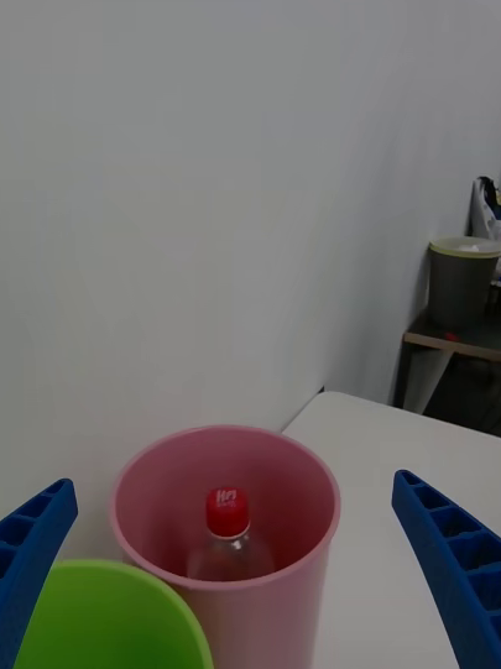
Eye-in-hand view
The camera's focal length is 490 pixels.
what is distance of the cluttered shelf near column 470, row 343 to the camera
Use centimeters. 141.8 centimetres
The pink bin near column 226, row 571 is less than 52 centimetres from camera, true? yep
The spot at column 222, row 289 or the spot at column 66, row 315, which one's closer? the spot at column 66, row 315
